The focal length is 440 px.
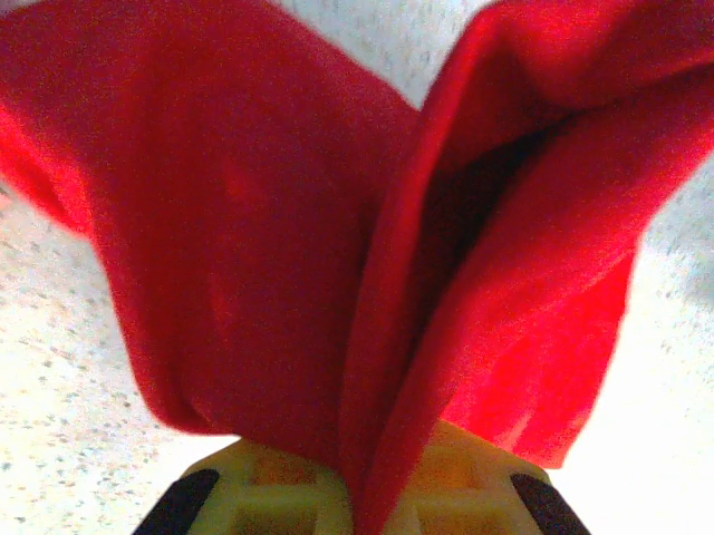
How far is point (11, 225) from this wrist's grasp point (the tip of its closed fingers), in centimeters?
17.7

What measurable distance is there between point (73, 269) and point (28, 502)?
0.359 ft

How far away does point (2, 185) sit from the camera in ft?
0.572

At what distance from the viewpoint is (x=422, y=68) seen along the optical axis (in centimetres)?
22.6

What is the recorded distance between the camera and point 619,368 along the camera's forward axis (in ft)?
0.999

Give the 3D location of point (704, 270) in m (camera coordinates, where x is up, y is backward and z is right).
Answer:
(-0.003, -0.318, 0.257)

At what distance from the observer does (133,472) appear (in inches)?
8.23

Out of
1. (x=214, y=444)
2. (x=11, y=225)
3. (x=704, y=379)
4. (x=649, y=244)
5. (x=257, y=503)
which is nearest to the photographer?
(x=257, y=503)

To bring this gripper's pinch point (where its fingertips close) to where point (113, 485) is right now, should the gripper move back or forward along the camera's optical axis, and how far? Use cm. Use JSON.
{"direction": "forward", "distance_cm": 11.4}

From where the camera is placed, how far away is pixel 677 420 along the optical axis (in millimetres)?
332

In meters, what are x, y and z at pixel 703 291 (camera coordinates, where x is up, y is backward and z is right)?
(-0.018, -0.321, 0.259)

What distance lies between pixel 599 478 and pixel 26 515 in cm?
35.1

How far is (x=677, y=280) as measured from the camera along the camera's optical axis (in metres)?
0.310

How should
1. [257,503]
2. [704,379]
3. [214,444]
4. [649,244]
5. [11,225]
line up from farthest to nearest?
[704,379], [649,244], [214,444], [11,225], [257,503]

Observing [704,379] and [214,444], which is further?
[704,379]

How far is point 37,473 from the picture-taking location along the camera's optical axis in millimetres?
196

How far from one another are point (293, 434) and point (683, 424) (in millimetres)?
386

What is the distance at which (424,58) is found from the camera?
227mm

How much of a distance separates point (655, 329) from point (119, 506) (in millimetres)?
354

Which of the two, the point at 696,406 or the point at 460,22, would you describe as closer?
the point at 460,22

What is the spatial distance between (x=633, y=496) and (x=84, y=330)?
389 millimetres

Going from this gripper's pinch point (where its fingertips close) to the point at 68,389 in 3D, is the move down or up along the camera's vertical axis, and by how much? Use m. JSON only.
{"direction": "down", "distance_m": 0.021}

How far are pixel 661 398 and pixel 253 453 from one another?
36.0cm

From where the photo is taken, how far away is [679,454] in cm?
33.9

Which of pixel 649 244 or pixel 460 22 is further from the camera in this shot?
pixel 649 244

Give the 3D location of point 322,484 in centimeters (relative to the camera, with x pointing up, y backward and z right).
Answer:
(-3.1, -6.1, -0.5)

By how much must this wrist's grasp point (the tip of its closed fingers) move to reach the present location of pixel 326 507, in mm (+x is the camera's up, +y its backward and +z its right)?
(3, 38, -5)
